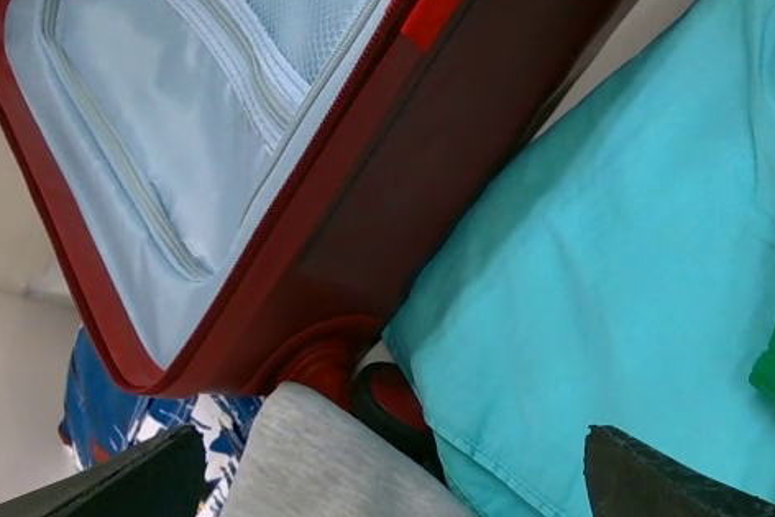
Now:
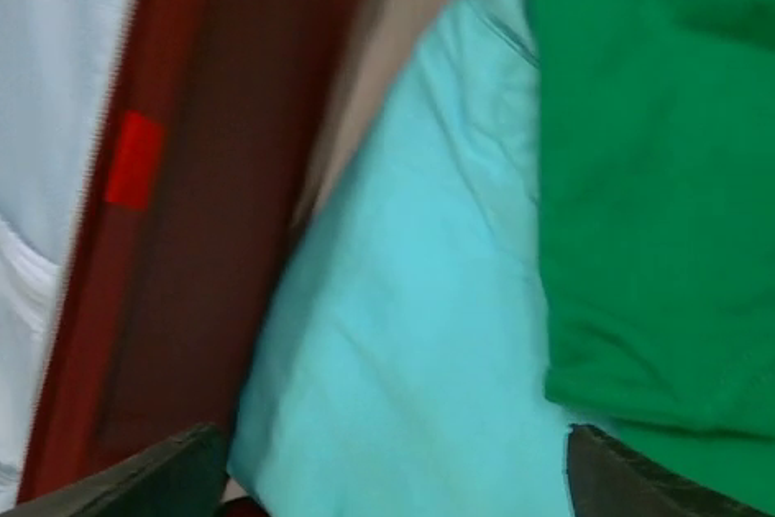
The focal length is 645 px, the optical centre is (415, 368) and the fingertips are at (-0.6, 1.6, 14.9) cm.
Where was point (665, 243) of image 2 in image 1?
out of view
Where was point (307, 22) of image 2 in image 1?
out of view
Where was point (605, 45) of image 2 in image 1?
out of view
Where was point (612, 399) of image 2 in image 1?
out of view
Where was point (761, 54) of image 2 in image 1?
out of view
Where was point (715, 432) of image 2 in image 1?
out of view
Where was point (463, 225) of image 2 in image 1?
[727, 170]
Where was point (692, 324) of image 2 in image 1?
out of view
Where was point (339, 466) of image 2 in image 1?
[502, 367]
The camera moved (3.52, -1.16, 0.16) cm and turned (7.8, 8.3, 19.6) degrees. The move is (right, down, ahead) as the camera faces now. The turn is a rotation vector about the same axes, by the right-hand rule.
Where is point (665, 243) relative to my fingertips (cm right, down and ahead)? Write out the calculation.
Match in image 1: out of view, so can't triangulate
Depth by eye: about 20.3 cm
Right of the camera = (x - centre x) * depth / focal length = (665 - 415) * 20.3 / 645 = 7.9 cm
Down from the camera = (y - centre y) * depth / focal length = (243 - 368) * 20.3 / 645 = -3.9 cm
From the fingertips = (right, down, depth) - fingertips = (7.9, -3.9, 20.3) - (-0.6, 1.6, 14.9) = (8.5, -5.5, 5.4) cm
If I closed now, would that point be between the fingertips? no
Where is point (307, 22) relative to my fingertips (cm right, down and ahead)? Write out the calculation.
Match in image 1: out of view, so can't triangulate
Depth by eye: about 26.1 cm
Right of the camera: about -4.4 cm
Down from the camera: about -14.2 cm
From the fingertips = (right, down, depth) - fingertips = (-4.4, -14.2, 26.1) - (-0.6, 1.6, 14.9) = (-3.8, -15.8, 11.2) cm
If I closed now, would that point be between the fingertips? no
